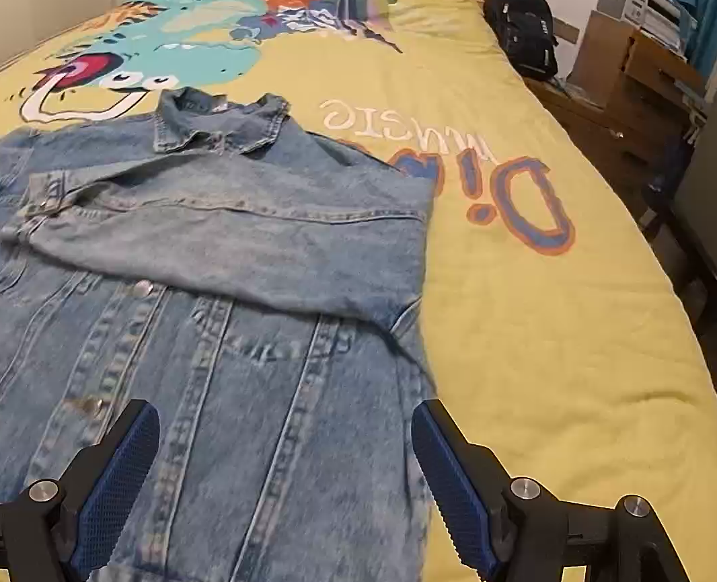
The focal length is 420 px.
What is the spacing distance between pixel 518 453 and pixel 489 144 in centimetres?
50.4

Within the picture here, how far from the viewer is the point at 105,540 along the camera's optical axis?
63 mm

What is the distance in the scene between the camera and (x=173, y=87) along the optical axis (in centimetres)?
57.7

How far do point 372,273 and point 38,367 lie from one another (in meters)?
0.27

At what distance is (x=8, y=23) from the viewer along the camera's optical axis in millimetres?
868

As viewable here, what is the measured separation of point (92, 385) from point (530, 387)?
0.33m

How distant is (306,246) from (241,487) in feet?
0.69

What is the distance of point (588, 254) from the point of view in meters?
0.47

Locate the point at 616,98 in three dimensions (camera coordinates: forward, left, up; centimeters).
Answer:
(137.2, -112.5, 78.6)

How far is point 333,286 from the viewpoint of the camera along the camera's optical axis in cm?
32.9

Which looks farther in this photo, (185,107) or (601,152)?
(601,152)

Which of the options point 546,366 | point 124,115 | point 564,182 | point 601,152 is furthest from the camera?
point 601,152

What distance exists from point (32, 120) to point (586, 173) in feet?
3.13

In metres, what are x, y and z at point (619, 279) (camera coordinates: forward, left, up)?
(0.452, -0.334, 0.013)

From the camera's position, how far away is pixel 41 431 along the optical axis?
0.666ft

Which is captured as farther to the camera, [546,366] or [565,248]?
[565,248]

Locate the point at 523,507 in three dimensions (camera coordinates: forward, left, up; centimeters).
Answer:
(7.2, -3.5, -4.3)

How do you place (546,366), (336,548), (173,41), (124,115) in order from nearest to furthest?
(336,548) < (546,366) < (124,115) < (173,41)

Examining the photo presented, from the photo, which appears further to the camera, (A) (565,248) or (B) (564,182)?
(B) (564,182)

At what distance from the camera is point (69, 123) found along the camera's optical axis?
462 mm

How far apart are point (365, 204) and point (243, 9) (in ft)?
3.71

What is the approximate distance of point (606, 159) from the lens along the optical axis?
1568 mm

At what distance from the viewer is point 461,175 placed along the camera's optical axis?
52.7 cm
